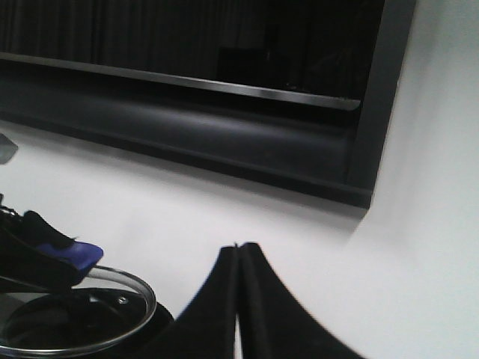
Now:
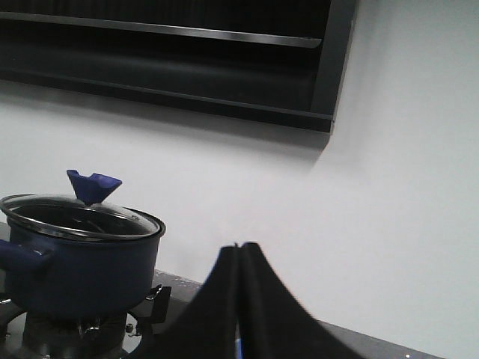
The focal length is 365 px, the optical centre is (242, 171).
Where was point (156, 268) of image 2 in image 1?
hidden
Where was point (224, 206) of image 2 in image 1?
hidden
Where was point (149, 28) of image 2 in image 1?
[171, 82]
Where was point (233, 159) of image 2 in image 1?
[259, 222]
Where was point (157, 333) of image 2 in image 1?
out of view
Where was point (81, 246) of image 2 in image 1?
out of view
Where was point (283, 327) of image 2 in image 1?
on the gripper
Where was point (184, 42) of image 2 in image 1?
[208, 95]
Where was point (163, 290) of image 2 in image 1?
out of view
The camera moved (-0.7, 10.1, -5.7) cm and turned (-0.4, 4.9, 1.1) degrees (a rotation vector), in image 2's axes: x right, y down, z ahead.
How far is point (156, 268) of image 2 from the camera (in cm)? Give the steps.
Match in image 1: hidden, so can't triangulate
Depth ≈ 70.9 cm
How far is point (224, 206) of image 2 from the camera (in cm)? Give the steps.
Match in image 1: hidden, so can't triangulate
Depth ≈ 66.3 cm
